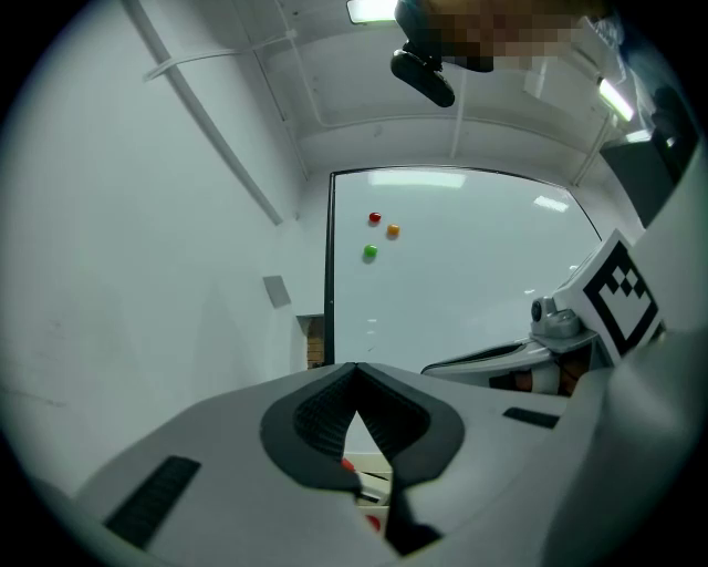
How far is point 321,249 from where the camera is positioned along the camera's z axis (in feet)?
4.175

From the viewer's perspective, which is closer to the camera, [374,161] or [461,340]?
[461,340]

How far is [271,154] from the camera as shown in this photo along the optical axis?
41.49 inches

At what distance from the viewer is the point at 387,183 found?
0.450 metres

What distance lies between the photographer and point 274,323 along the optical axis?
3.335ft

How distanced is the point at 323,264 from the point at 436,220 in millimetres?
947

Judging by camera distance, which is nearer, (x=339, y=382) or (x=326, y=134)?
(x=339, y=382)

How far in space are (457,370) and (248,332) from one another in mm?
988

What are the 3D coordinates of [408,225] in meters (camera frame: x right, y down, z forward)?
(0.130, -0.139, 0.379)

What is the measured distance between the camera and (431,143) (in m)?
1.424

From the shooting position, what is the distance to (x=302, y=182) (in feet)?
5.280

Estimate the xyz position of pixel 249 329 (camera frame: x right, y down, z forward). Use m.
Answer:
(-0.583, 0.258, 0.822)

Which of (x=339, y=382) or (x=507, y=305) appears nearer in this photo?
(x=339, y=382)

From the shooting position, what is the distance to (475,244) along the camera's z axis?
33.8 centimetres

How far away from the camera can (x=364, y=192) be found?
1.456ft

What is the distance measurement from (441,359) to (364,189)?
0.465 meters

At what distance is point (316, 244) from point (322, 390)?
1.315 m

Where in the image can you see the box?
(368, 485)
